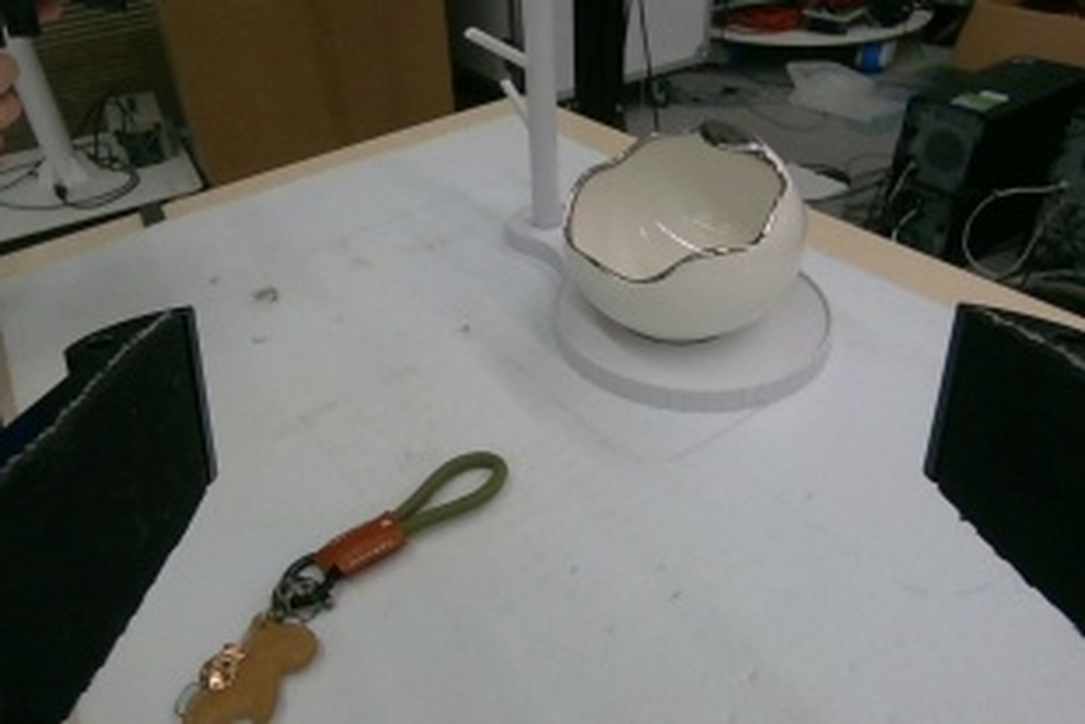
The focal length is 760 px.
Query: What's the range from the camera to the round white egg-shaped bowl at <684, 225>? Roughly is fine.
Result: 47 centimeters
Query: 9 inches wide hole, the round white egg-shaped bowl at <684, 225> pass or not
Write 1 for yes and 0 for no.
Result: 1
